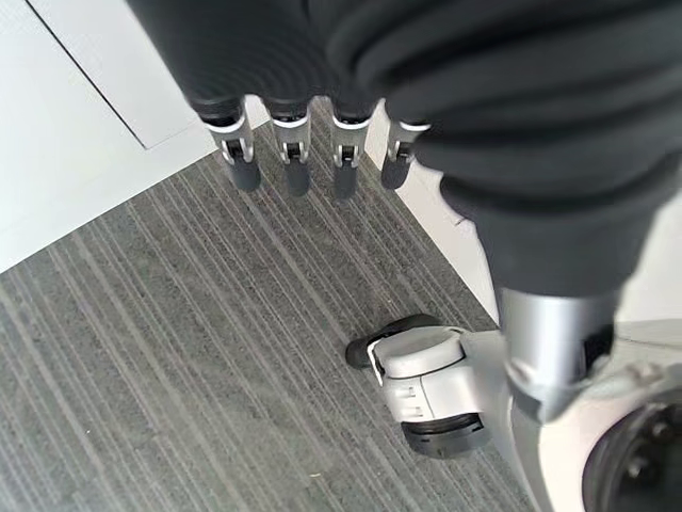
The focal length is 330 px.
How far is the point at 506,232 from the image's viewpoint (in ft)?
0.22

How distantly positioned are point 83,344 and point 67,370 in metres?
0.05

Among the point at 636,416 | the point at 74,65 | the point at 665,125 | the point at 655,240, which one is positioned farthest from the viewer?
the point at 74,65

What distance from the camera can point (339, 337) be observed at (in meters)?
0.63

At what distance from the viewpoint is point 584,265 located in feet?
0.21

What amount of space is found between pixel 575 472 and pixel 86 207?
770mm

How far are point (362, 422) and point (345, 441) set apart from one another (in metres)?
0.04

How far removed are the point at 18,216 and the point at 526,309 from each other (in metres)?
0.74

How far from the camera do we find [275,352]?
61.3 cm

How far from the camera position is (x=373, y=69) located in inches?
2.21

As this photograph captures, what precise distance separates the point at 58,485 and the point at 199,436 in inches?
9.42

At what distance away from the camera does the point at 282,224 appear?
25.97 inches

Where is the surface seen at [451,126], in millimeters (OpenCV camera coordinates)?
(17, -25, 56)

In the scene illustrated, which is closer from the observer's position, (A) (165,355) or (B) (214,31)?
(B) (214,31)

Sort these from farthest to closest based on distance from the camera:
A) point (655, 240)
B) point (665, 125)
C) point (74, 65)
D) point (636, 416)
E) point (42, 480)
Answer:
point (42, 480)
point (74, 65)
point (655, 240)
point (636, 416)
point (665, 125)

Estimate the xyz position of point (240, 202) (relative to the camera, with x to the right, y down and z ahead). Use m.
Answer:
(-0.217, -0.145, 0.661)

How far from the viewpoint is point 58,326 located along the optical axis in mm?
587

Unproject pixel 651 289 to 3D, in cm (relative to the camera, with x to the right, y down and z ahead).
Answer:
(31.5, 1.6, 34.1)

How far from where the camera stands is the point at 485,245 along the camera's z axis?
74 mm

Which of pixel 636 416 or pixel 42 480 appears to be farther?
pixel 42 480

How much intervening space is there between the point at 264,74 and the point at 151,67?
517mm

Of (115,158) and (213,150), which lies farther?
(213,150)

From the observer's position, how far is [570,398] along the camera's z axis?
0.09 m
